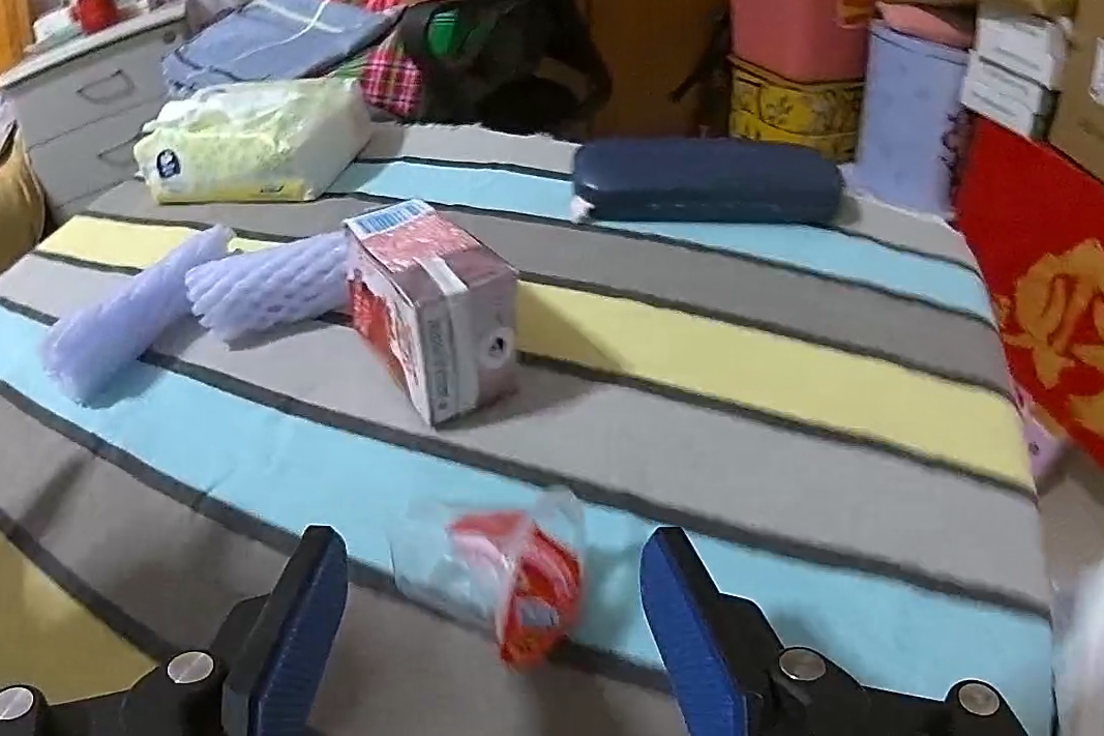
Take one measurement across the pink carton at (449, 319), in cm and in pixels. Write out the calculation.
Actual span ≈ 8.0 cm
Endpoints: (370, 213), (505, 393)
Apparent span = sqrt((505 - 370)^2 + (393 - 213)^2) = 225 px
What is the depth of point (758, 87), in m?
0.85
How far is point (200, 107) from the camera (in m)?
0.34
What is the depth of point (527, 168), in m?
0.35
